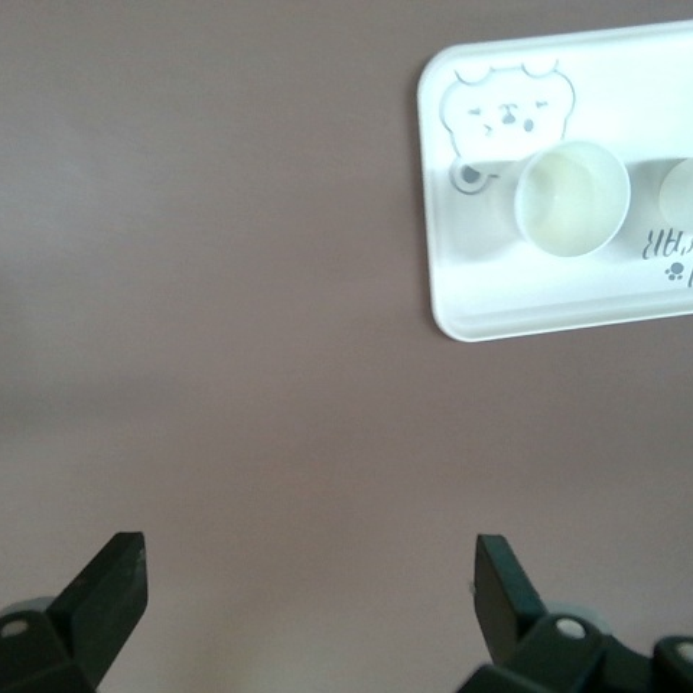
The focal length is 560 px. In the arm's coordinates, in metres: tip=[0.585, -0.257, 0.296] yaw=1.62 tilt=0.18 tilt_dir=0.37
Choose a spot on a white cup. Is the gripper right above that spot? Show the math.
White cup: at (573, 184)
Going straight down, the gripper lands at: (310, 332)
Gap right in the image ~ 0.210 m
Gap up in the image ~ 0.115 m
Image right, in the arm's axes = (cos(yaw), sin(yaw)) = (cos(1.62), sin(1.62)) = (-0.049, 0.999)
Image up, in the arm's axes = (-sin(yaw), cos(yaw)) = (-0.999, -0.049)
Move = gap right * image right + gap up * image up = 0.210 * (-0.049, 0.999) + 0.115 * (-0.999, -0.049) = (-0.125, 0.204) m
New position = tip + move = (0.585, -0.257) + (-0.125, 0.204) = (0.460, -0.053) m
Distance to move = sqrt((-0.125)**2 + 0.204**2) = 0.239 m
Lined up (within 0.02 m)? 0.239 >= 0.02, so no
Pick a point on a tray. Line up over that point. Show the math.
Tray: at (660, 93)
Going straight down, the gripper lands at: (310, 332)
Gap right in the image ~ 0.272 m
Gap up in the image ~ 0.181 m
Image right, in the arm's axes = (cos(yaw), sin(yaw)) = (cos(1.62), sin(1.62)) = (-0.049, 0.999)
Image up, in the arm's axes = (-sin(yaw), cos(yaw)) = (-0.999, -0.049)
Move = gap right * image right + gap up * image up = 0.272 * (-0.049, 0.999) + 0.181 * (-0.999, -0.049) = (-0.194, 0.263) m
New position = tip + move = (0.585, -0.257) + (-0.194, 0.263) = (0.391, 0.006) m
Distance to move = sqrt((-0.194)**2 + 0.263**2) = 0.327 m
Already lined up (within 0.02 m)? 0.327 >= 0.02, so no
